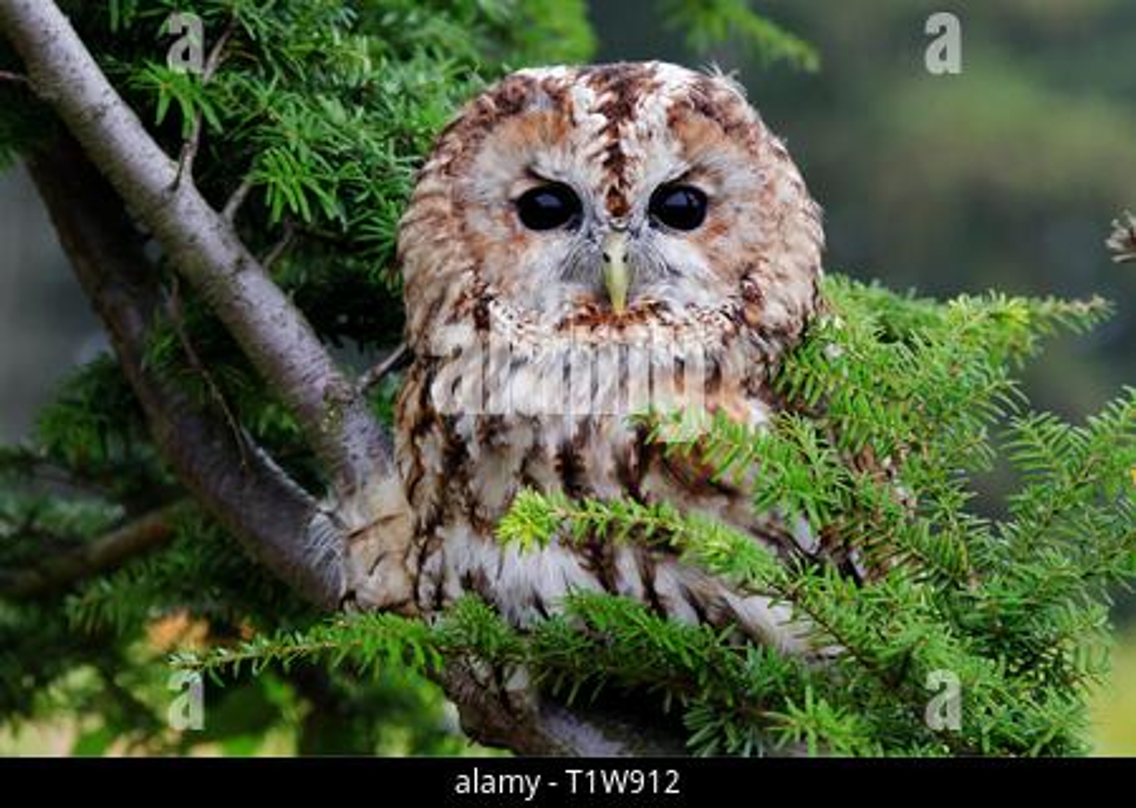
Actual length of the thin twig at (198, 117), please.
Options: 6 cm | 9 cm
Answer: 6 cm
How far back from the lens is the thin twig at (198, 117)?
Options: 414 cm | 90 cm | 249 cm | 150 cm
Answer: 90 cm
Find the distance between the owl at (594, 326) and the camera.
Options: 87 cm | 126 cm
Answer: 87 cm
